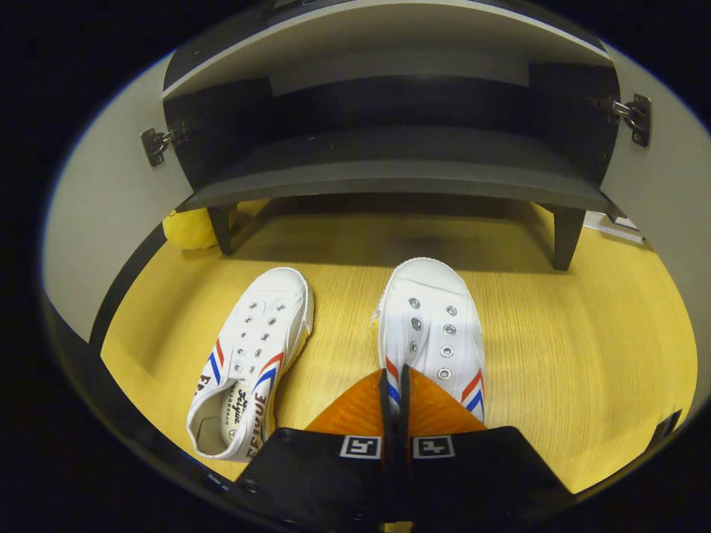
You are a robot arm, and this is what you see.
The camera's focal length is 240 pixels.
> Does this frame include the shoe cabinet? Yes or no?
yes
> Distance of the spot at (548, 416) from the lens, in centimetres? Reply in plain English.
Roughly 11cm from the viewpoint.
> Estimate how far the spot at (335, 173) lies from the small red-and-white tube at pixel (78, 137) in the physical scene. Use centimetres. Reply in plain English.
I'd need a view that shows the small red-and-white tube, and this one doesn't.
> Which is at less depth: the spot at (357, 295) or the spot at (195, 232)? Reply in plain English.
The nearer one is the spot at (357, 295).
